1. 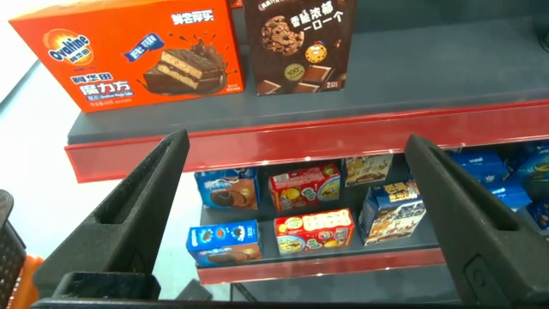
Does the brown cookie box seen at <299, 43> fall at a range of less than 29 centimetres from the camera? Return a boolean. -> true
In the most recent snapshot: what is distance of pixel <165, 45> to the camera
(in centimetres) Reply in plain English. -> Approximately 16.3 centimetres.
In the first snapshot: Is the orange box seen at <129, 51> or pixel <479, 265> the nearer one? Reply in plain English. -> Should be pixel <479, 265>.
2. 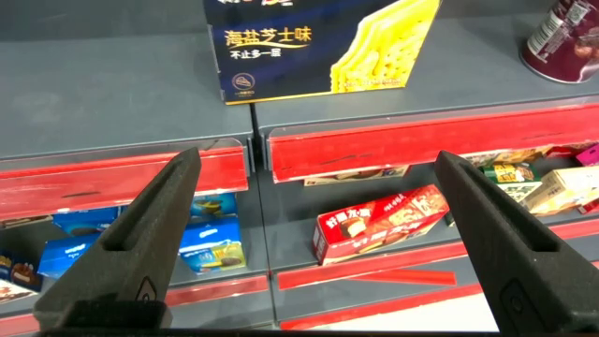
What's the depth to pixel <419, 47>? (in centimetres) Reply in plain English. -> Roughly 22.4 centimetres.
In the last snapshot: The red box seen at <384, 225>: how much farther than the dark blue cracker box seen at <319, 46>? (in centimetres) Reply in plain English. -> It's 29.3 centimetres farther away.
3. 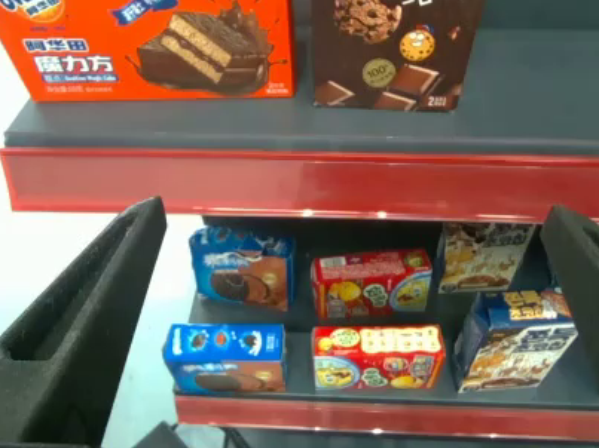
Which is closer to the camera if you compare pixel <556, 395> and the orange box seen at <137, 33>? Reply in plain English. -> The orange box seen at <137, 33>, by the look of it.
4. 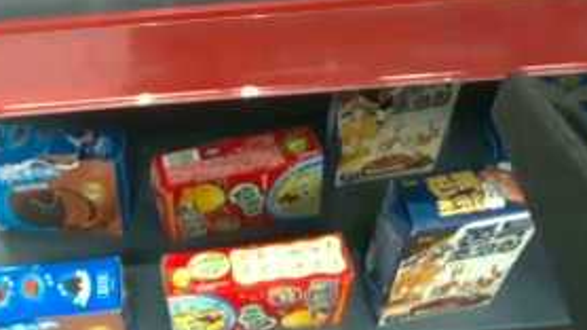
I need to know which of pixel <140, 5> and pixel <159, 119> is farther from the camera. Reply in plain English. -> Pixel <159, 119>, I'd say.
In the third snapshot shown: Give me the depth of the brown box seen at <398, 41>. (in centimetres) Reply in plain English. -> 18.3 centimetres.
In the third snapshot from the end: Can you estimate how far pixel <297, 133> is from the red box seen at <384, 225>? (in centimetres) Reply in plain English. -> That's roughly 32.9 centimetres.
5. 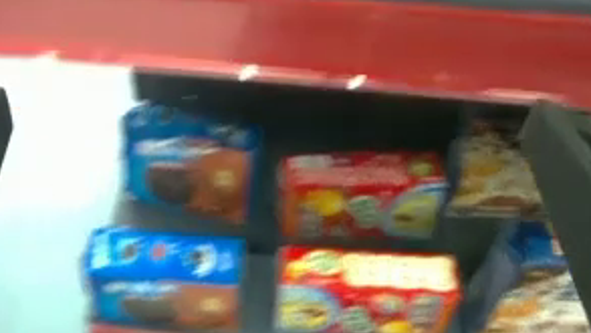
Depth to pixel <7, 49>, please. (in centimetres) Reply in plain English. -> The camera is 21.0 centimetres from pixel <7, 49>.
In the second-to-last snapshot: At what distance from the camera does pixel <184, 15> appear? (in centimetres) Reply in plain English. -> That's 18.2 centimetres.
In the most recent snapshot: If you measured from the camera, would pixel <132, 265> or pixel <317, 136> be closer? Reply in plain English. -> I'd say pixel <132, 265>.
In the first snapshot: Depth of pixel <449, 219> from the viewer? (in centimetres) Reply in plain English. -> Looks like 9.3 centimetres.
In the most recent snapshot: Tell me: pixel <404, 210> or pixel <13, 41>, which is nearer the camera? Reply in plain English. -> Pixel <13, 41> is in front.
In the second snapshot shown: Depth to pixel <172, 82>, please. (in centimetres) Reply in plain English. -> Looks like 25.2 centimetres.
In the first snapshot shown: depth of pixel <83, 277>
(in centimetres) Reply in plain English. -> Approximately 6.3 centimetres.
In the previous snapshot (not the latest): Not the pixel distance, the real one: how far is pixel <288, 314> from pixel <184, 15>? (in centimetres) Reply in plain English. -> roughly 27.4 centimetres
